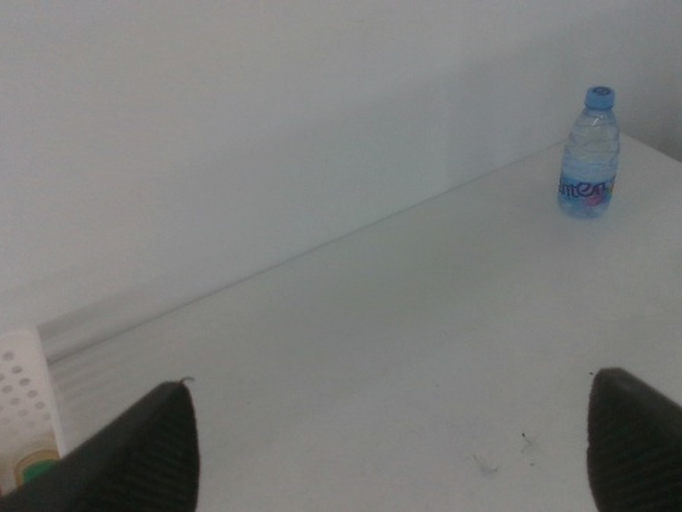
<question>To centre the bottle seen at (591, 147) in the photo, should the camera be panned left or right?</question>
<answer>Right</answer>
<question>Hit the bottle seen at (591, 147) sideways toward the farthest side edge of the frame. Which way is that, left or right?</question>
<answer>Left</answer>
